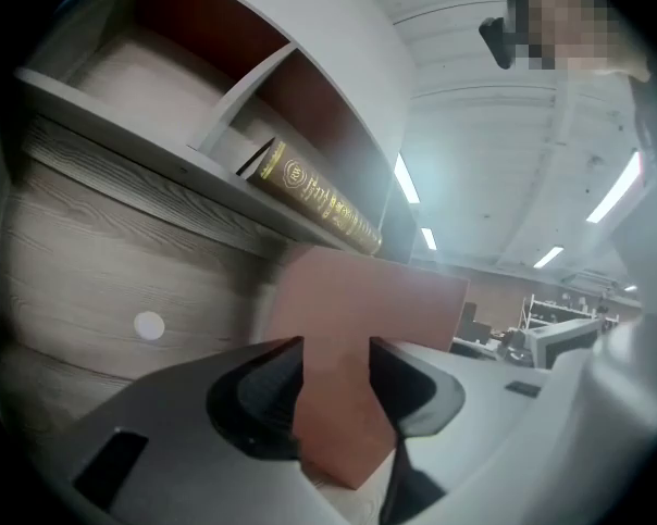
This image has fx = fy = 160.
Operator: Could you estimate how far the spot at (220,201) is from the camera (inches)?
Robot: approximately 7.7 inches
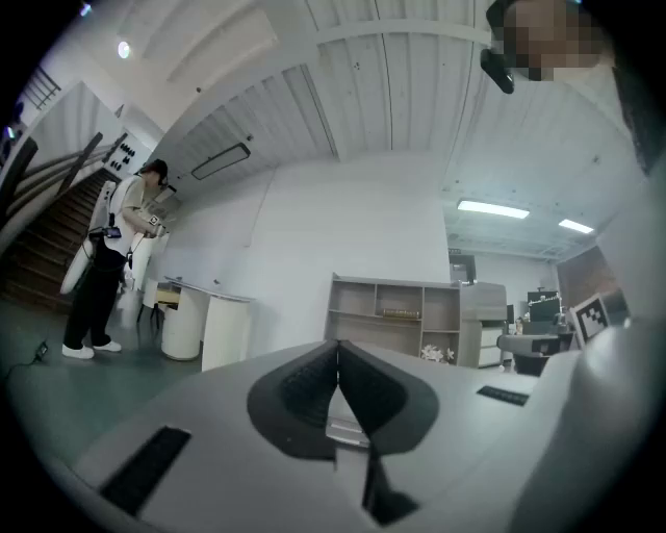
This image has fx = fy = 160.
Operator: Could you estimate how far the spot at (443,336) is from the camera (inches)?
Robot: approximately 35.6 inches
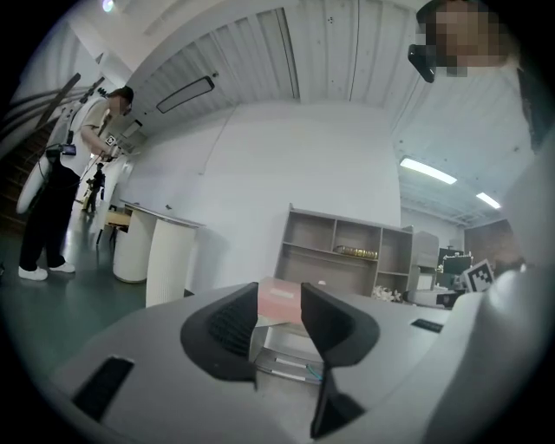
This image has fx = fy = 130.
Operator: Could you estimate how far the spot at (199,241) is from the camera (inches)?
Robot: approximately 44.1 inches
